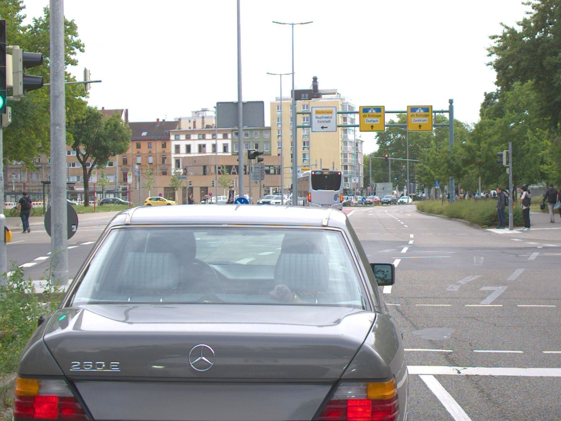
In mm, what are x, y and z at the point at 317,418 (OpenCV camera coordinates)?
(138, 767, 4463)

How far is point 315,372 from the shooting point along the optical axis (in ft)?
14.5

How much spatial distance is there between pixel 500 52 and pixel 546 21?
5758 millimetres

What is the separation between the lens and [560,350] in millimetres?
11884

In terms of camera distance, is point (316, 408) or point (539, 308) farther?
point (539, 308)

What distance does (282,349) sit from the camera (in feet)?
14.7

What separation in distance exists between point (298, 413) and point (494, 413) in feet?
13.8

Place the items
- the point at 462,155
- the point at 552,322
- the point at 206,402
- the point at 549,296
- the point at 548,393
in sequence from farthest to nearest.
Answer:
the point at 462,155, the point at 549,296, the point at 552,322, the point at 548,393, the point at 206,402

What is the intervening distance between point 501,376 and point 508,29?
209 ft

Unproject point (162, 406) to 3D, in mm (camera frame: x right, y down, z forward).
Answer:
(-445, 731, 4528)

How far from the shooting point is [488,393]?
923 centimetres

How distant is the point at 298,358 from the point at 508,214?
47729 mm

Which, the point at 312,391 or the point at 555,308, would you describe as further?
the point at 555,308

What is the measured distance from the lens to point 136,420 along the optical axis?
4499 millimetres

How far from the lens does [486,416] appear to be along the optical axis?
815cm

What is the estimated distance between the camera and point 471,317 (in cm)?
1486

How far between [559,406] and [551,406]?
0.20ft

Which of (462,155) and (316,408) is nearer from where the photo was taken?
(316,408)

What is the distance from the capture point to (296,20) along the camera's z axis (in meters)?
76.4

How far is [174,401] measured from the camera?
4.48 m

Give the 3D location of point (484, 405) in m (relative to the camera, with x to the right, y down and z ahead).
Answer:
(1.47, 1.40, 8.67)

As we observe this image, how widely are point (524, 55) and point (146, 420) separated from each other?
66.0 metres

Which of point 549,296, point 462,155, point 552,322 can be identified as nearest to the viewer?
point 552,322
